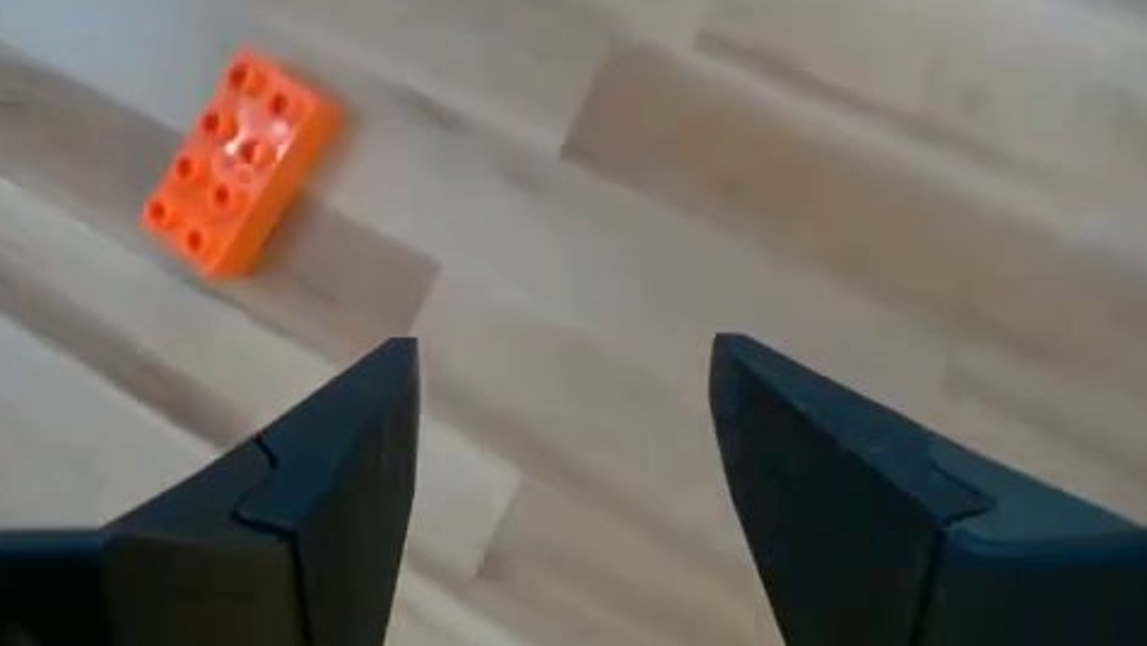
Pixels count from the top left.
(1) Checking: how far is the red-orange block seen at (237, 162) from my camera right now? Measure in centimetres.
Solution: About 23 cm.
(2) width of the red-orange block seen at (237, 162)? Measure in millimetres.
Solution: About 38 mm.
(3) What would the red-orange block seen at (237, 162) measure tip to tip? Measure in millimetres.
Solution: About 64 mm.
